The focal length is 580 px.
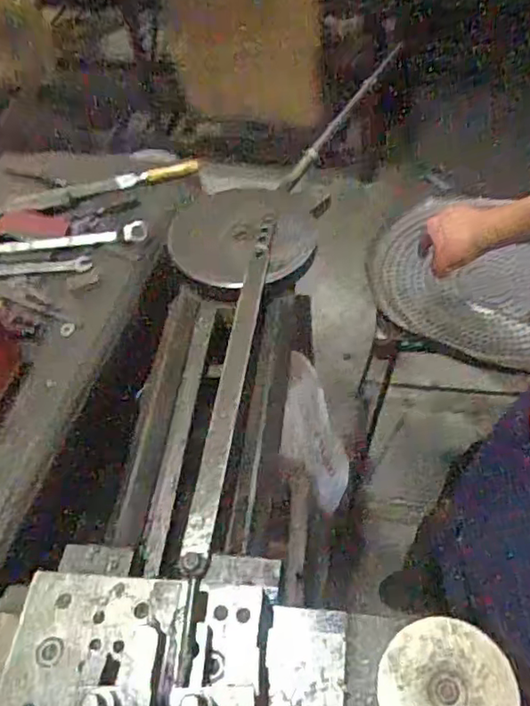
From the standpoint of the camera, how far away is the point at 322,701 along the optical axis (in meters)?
0.421

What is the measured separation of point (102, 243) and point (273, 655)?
0.579 meters

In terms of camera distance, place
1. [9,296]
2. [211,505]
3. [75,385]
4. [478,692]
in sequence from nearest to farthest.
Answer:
[478,692]
[211,505]
[75,385]
[9,296]

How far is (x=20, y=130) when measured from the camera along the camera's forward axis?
924 mm

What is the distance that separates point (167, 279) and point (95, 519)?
306 millimetres

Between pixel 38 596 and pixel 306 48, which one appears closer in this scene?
pixel 38 596

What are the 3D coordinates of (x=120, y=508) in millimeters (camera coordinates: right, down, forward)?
(-146, 159, 606)

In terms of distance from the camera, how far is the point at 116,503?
0.610 m

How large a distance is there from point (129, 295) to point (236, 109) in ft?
0.930

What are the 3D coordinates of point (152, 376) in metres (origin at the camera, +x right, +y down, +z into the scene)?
(-0.130, 0.027, 0.694)

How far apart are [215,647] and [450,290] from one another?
643 millimetres

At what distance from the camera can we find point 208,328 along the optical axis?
0.698 meters

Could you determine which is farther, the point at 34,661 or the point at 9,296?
the point at 9,296

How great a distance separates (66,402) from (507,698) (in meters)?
0.507

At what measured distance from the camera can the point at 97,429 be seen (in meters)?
0.654

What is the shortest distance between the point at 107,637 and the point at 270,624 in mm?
123

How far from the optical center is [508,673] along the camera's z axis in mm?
411

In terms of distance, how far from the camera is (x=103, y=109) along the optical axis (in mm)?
903

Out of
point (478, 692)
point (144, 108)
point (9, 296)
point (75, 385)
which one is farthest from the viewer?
point (144, 108)

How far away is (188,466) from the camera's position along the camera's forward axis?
634 millimetres

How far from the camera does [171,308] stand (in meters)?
0.732

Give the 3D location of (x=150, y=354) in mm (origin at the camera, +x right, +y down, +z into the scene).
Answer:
(-136, 2, 711)

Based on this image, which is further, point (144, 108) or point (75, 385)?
point (144, 108)
